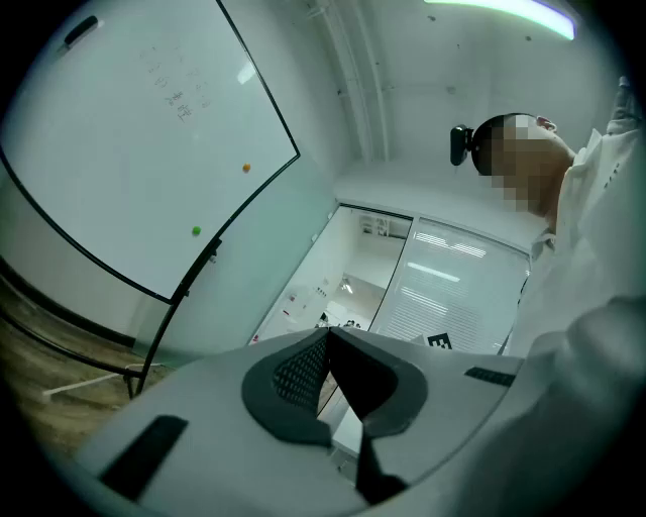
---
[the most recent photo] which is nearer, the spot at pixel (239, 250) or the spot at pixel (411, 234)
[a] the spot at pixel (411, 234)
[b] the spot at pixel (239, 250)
[b] the spot at pixel (239, 250)
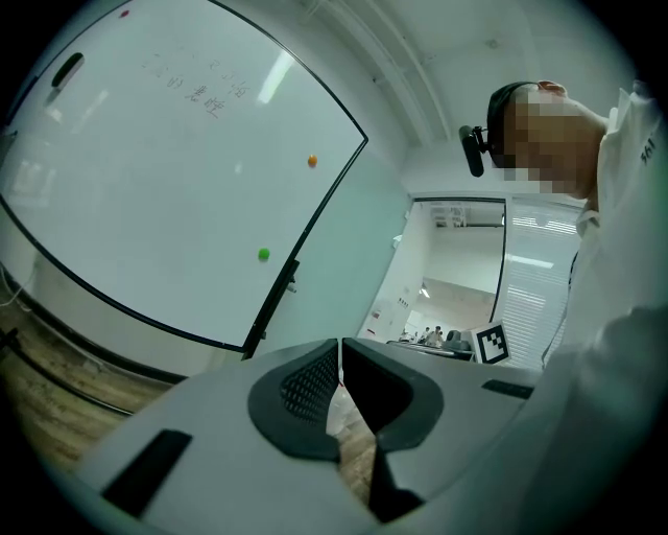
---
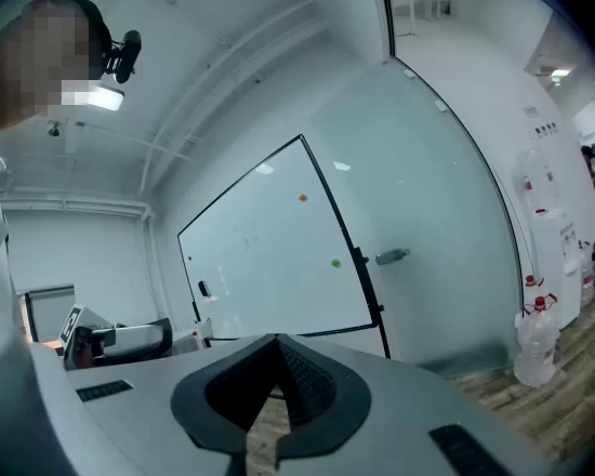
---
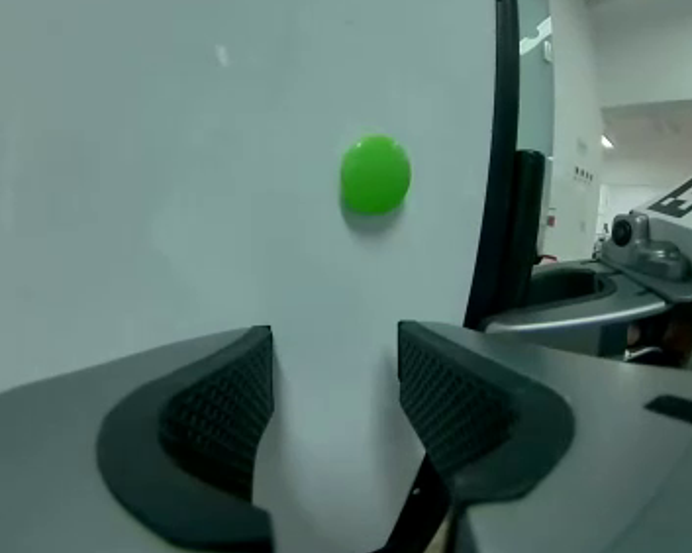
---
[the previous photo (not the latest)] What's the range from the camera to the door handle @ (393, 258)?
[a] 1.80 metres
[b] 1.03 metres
[b] 1.03 metres
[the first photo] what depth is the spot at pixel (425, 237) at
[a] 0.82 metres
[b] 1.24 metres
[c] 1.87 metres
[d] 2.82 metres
[b] 1.24 metres
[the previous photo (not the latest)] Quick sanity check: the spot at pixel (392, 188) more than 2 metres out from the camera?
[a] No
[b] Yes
[a] No
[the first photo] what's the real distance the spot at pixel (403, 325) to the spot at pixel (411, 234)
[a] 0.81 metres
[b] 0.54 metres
[a] 0.81 metres
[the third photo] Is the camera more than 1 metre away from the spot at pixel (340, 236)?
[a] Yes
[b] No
[b] No
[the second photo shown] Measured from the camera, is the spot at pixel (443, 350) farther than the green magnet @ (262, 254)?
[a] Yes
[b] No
[b] No
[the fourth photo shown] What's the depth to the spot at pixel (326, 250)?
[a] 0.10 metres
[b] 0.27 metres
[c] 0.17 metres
[a] 0.10 metres
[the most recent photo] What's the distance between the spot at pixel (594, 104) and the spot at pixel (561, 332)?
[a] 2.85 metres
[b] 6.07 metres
[a] 2.85 metres
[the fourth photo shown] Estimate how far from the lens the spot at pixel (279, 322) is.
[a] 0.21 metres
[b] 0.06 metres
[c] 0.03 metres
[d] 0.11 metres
[d] 0.11 metres
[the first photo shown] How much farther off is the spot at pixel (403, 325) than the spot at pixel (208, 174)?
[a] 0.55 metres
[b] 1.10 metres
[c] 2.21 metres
[a] 0.55 metres
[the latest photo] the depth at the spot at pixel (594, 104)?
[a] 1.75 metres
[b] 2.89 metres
[a] 1.75 metres
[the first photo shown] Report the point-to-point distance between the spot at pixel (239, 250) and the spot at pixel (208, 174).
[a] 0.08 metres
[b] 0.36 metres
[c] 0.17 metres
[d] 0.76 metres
[d] 0.76 metres
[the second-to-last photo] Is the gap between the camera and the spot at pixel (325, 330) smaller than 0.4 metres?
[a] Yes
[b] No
[b] No
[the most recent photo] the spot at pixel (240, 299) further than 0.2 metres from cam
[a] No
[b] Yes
[a] No
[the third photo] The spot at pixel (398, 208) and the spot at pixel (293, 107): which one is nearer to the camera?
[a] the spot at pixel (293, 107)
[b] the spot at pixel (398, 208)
[b] the spot at pixel (398, 208)
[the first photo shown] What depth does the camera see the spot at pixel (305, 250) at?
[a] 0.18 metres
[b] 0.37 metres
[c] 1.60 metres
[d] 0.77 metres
[c] 1.60 metres
